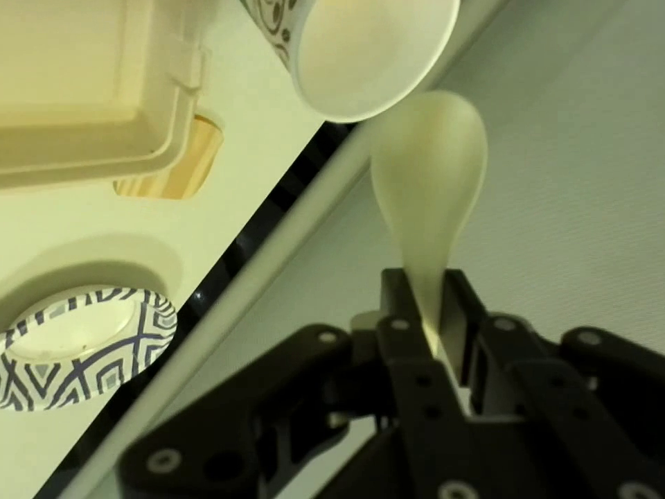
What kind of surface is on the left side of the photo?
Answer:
It is a smooth, pale surface with a dark gap along its edge.
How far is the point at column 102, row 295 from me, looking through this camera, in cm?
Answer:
About 36.9 cm.
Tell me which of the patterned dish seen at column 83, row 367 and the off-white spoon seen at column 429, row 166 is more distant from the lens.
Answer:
It's the patterned dish.
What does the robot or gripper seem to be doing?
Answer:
It is holding a pale spoon in its jaws, perhaps to move it somewhere.
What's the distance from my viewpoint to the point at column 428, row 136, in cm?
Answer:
It's 16.5 cm away.
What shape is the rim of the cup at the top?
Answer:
Round
